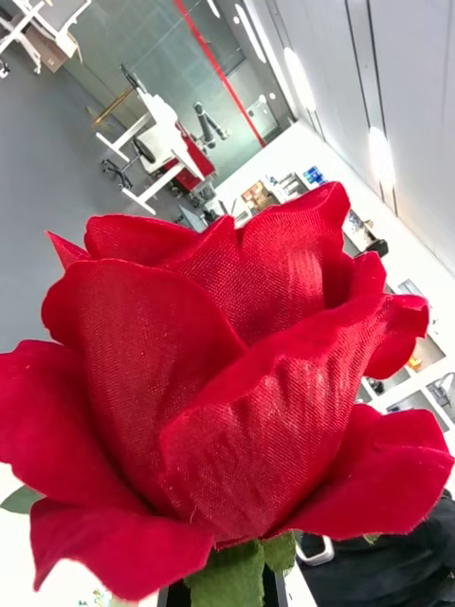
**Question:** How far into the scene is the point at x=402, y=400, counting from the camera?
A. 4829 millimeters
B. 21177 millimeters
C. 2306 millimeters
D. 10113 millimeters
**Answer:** A

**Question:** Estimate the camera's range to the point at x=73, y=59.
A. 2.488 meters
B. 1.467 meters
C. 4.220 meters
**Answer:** C

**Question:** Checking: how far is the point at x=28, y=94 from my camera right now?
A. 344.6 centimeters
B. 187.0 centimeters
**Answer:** A

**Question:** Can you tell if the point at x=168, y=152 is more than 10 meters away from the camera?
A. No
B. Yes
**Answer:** A

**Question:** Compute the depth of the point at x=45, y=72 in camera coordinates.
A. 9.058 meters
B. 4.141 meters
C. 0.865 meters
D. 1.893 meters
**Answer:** B

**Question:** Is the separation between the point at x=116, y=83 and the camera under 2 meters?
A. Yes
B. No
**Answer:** B

